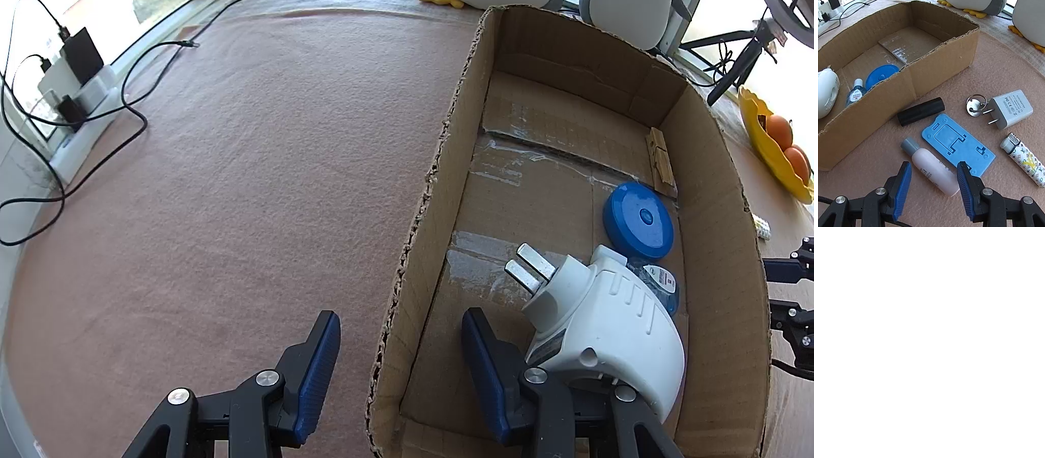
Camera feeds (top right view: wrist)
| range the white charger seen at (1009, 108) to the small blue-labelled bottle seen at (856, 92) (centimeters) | 18.1 |
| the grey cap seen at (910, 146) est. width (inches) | 0.7 |
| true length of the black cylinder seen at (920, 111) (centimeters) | 5.2 |
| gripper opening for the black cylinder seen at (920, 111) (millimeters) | 17 |
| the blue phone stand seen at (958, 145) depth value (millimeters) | 141 |
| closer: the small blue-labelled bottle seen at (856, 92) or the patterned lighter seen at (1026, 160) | patterned lighter |
